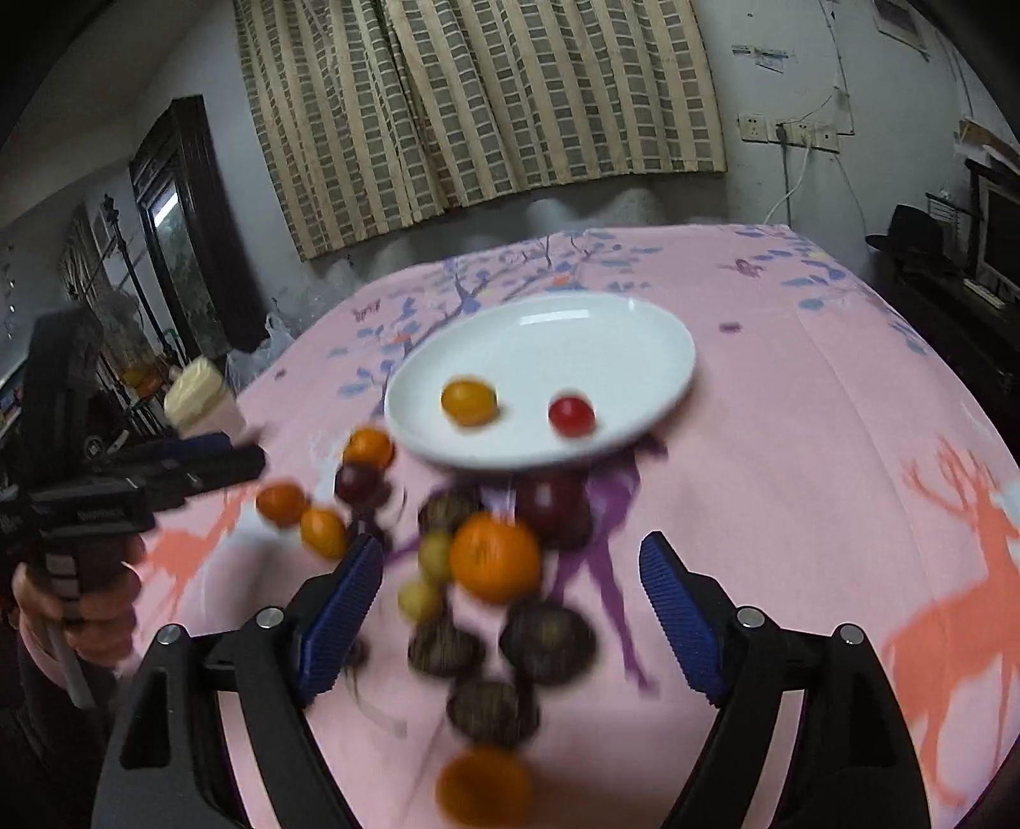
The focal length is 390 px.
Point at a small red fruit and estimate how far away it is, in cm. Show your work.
Location: (571, 415)
Endpoints: (548, 416), (595, 416)
Apparent size = 595 - 548 = 47 px
Actual size ~ 3.0 cm
Depth = focal length * actual size / apparent size = 390 * 3.0 / 47 = 24.9 cm
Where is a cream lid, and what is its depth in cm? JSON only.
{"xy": [198, 399], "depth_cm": 31.3}
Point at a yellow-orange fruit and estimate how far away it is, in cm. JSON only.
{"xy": [469, 400], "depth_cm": 28.8}
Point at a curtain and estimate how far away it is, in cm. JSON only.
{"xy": [485, 102], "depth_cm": 75.2}
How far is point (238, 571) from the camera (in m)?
0.24
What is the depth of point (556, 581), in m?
0.19
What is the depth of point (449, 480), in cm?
27.1
